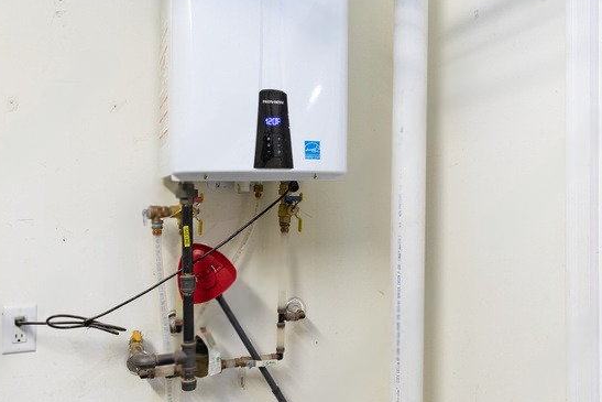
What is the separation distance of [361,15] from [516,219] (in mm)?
721

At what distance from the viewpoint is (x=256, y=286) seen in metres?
1.41

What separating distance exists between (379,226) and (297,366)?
17.2 inches

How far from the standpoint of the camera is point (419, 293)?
49.5 inches

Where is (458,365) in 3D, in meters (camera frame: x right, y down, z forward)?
(0.37, 0.38, 1.30)

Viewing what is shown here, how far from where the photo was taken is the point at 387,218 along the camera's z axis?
5.09ft

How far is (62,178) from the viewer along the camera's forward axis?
123cm

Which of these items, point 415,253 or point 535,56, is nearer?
point 535,56

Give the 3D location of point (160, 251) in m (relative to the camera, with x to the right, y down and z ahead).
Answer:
(-0.33, 0.12, 1.29)

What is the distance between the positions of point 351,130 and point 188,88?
59 centimetres

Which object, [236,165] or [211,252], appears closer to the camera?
[236,165]

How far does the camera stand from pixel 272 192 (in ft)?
4.56

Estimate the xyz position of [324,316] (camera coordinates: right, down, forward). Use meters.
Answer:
(0.06, 0.31, 1.48)

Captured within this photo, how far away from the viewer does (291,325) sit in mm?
1450

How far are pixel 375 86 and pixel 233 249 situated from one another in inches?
23.6

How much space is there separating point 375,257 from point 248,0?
800 millimetres

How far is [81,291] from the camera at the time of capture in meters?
1.26

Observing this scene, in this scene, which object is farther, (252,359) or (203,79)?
(252,359)

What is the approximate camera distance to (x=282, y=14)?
3.54ft

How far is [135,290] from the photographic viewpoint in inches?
51.1

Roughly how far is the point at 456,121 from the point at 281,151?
1.54 feet
